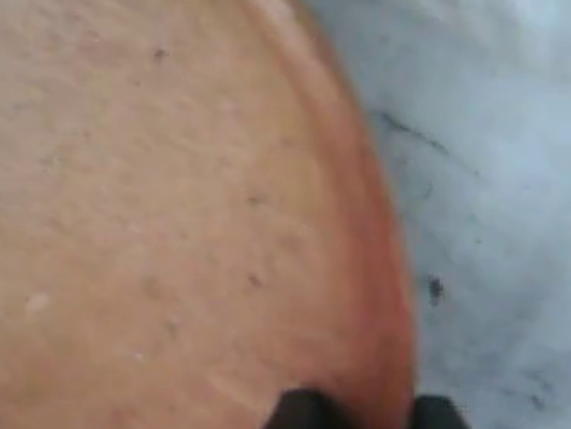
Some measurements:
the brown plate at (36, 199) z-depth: 140 mm
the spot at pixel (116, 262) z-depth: 138 mm
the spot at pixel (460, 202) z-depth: 149 mm
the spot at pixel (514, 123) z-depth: 145 mm
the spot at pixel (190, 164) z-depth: 124 mm
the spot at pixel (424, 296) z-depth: 153 mm
